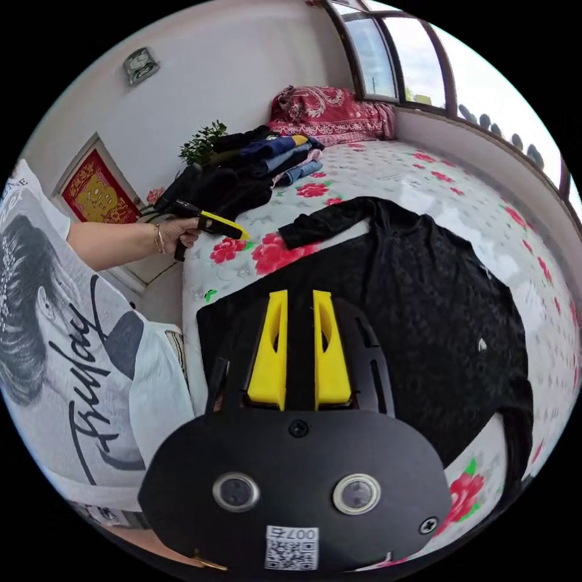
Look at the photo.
[request] Distance from camera: which is greater, the spot at (240, 297) or the spot at (325, 381)?
[reply] the spot at (240, 297)
[request] What is the true 3D distance from the spot at (329, 245) to the spot at (240, 297), in meters?
[reply] approximately 0.228 m
[request] Find the depth of the spot at (256, 209). Report lengths in meters.
[reply] approximately 0.552 m
[request] Range to the spot at (308, 401), in meters?
[reply] approximately 0.223 m
